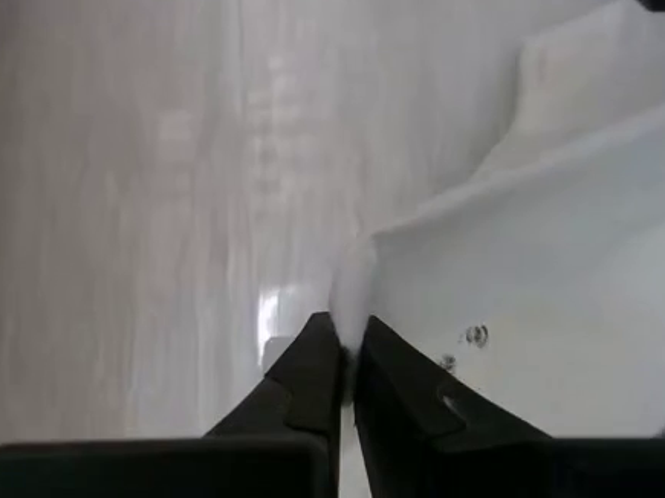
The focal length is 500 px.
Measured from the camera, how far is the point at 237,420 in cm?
6.1

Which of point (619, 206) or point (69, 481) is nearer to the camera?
point (69, 481)

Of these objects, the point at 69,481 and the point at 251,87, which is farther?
the point at 251,87

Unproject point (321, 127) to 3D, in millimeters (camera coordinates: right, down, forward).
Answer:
(-6, -61, 251)

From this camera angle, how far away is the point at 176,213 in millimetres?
249

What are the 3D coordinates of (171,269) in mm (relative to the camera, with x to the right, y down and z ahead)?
(-81, 10, 245)

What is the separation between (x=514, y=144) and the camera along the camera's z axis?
0.24m

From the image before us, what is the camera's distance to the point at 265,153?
251 millimetres

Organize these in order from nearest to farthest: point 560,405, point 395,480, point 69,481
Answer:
point 69,481 → point 395,480 → point 560,405

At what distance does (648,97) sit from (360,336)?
0.714 feet

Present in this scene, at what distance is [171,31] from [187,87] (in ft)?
0.12

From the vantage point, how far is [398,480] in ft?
0.23

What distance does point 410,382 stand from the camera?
0.241 ft

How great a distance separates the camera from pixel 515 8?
9.98 inches

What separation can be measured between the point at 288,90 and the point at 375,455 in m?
0.21

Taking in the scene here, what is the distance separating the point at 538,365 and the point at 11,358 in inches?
10.07

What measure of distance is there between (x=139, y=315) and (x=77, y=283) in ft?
0.13

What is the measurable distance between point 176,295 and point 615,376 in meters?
0.20

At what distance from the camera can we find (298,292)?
23.9 centimetres

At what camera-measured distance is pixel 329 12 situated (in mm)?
260

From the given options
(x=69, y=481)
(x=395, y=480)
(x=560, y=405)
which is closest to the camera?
(x=69, y=481)

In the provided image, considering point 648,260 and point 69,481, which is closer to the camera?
point 69,481

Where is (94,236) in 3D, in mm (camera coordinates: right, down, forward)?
(-125, -7, 250)
